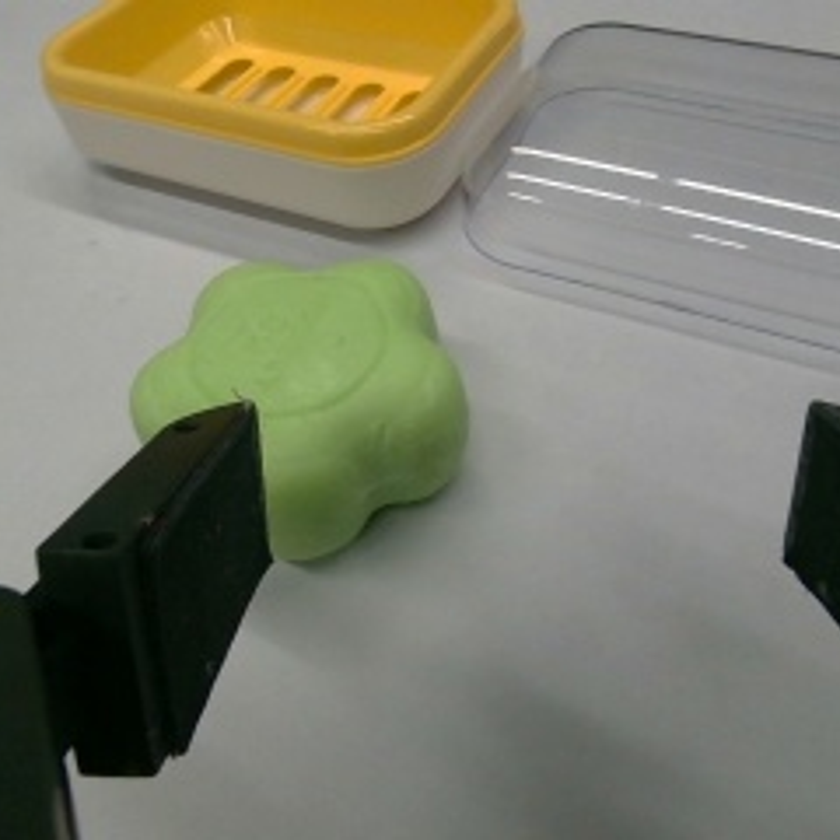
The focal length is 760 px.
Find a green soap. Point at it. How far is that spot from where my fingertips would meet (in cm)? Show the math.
Where the fingertips would meet: pixel (520, 464), depth ≈ 11.2 cm
Green soap: pixel (309, 341), depth ≈ 14.4 cm
Ahead = object depth - fingertip depth = 14.4 - 11.2 = 3.2 cm
Right of the fingertips ≈ -3.7 cm
Down from the fingertips ≈ -2.1 cm
Distance = sqrt(ahead^2 + right^2 + down^2) = sqrt(3.2^2 + (-3.7)^2 + (-2.1)^2) = 5.3 cm
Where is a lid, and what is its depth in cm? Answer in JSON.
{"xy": [722, 183], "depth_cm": 22.0}
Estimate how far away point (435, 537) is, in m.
0.157
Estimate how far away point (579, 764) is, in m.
0.129
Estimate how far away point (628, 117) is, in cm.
24.4
